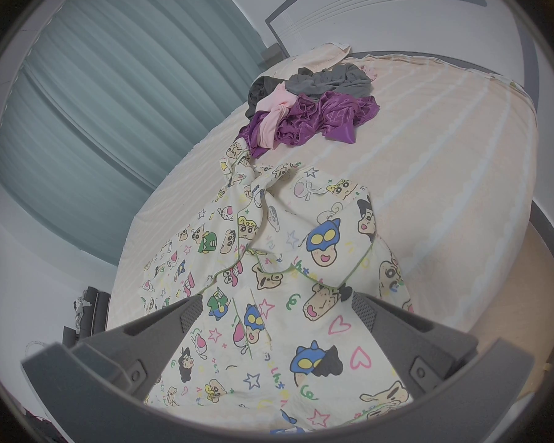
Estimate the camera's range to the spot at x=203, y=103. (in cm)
110.3
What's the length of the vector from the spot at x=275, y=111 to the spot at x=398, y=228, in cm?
36.3
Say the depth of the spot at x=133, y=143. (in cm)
102.4
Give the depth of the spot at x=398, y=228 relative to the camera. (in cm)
15.9
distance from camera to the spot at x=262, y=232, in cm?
25.9
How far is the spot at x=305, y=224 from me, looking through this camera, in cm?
20.6
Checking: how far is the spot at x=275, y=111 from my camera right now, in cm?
34.3
